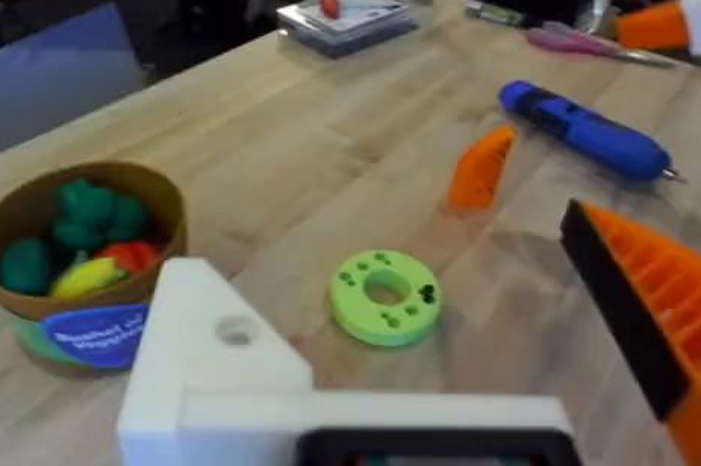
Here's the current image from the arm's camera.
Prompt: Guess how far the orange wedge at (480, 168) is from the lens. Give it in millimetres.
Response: The orange wedge at (480, 168) sits about 517 millimetres away.

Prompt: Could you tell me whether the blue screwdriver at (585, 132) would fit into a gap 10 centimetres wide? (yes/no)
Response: yes

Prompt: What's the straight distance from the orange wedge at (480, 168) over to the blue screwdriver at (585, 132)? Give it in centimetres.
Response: Somewhere around 17.5 centimetres.

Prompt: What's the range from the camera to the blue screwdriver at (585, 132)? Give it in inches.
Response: Maybe 23.9 inches.

